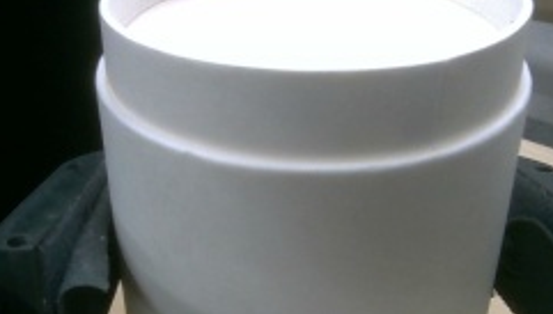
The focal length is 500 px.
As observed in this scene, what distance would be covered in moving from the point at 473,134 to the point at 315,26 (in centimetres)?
2.6

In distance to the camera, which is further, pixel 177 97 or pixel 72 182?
pixel 72 182

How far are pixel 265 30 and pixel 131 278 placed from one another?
41mm

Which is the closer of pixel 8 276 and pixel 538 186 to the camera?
pixel 8 276

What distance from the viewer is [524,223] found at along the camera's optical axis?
0.276 ft

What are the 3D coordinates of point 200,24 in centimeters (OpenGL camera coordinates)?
(-1.1, 1.9, -7.1)

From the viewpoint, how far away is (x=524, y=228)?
0.276 ft

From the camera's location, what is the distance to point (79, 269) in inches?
2.74

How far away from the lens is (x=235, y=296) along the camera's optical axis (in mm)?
63

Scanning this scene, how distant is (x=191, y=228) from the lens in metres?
0.060

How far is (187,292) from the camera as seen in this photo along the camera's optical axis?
0.065 m

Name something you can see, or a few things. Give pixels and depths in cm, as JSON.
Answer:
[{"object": "cup", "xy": [308, 214], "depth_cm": 5.6}]

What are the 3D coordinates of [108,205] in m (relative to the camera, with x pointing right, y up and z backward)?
(-0.028, -0.008, -0.082)

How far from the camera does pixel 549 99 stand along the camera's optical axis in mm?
1903

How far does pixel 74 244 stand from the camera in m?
0.073

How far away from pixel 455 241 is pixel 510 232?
0.030 m

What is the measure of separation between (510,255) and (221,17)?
64 millimetres
